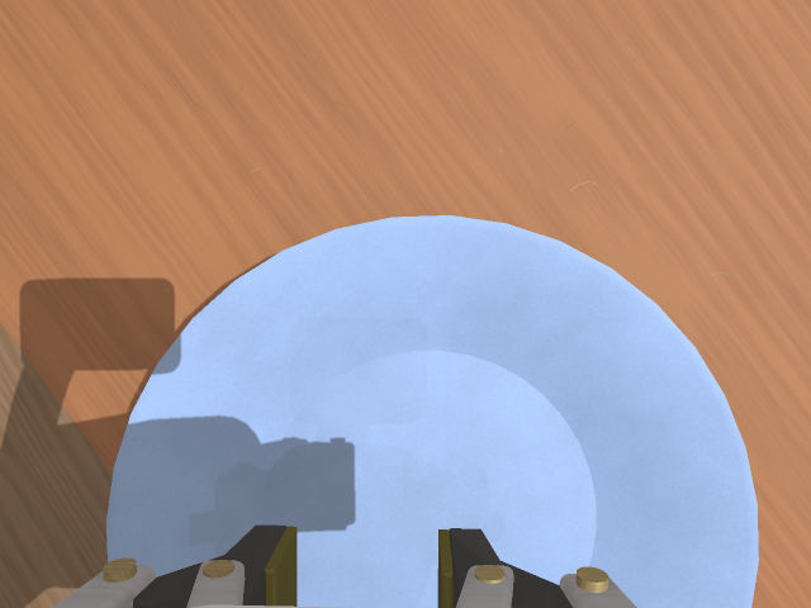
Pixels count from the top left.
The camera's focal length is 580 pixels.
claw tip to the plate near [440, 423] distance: 0.089 metres
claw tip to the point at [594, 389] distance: 0.109 metres
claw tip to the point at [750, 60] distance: 0.204 metres
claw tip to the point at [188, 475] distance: 0.099 metres
